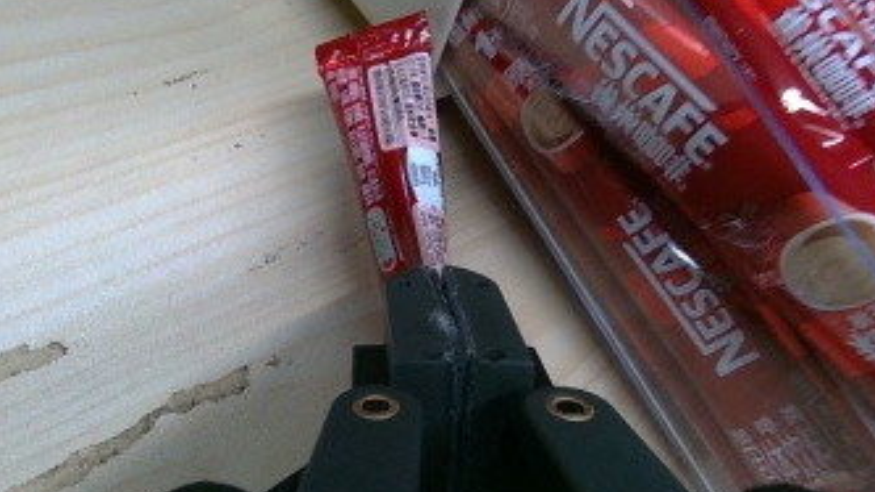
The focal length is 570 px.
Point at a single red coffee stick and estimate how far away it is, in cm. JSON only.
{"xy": [392, 159], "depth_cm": 10.2}
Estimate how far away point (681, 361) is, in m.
0.119
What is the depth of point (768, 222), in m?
0.093
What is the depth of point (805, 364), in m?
0.101
